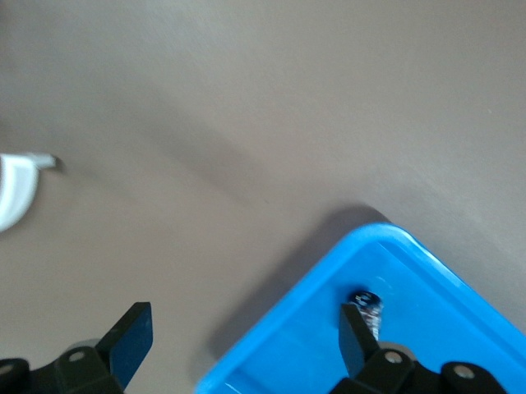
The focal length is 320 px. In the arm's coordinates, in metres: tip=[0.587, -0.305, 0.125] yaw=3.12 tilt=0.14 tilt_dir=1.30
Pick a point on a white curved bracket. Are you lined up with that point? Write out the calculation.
White curved bracket: at (19, 176)
Going straight down, the gripper lands at: (259, 236)
Error right in the image ≈ -0.200 m
Error up in the image ≈ 0.062 m
Image right, in the arm's axes = (cos(yaw), sin(yaw)) = (cos(3.12), sin(3.12)) = (-1.000, 0.022)
Image up, in the arm's axes = (-sin(yaw), cos(yaw)) = (-0.022, -1.000)
Move = error right * image right + error up * image up = -0.200 * (-1.000, 0.022) + 0.062 * (-0.022, -1.000) = (0.199, -0.066) m
New position = tip + move = (0.587, -0.305) + (0.199, -0.066) = (0.786, -0.371) m
Distance to move = sqrt(0.199^2 + (-0.066)^2) = 0.210 m
Lined up (within 0.02 m)? 0.210 >= 0.02, so no
